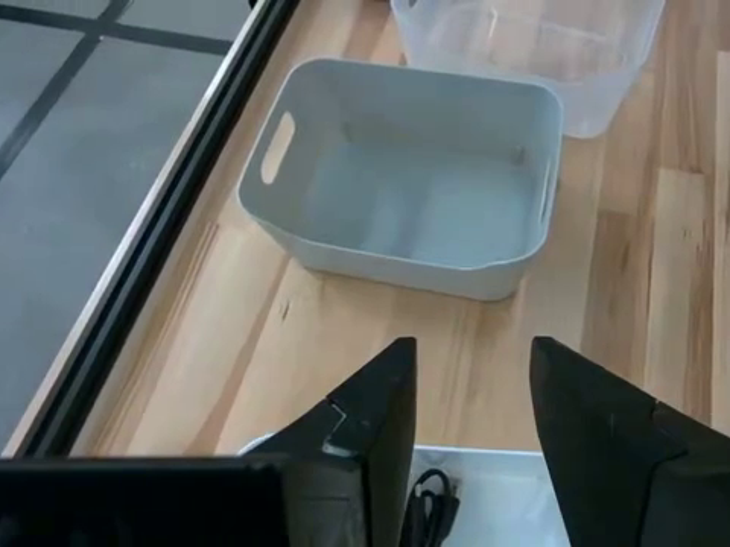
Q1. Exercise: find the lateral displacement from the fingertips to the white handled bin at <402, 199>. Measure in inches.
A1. The lateral offset of the white handled bin at <402, 199> from the gripper fingertips is 1.6 in left.

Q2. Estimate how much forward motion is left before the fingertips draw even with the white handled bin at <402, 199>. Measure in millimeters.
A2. Looking down the gripper's axis, the fingertips are behind the white handled bin at <402, 199> by 289 mm.

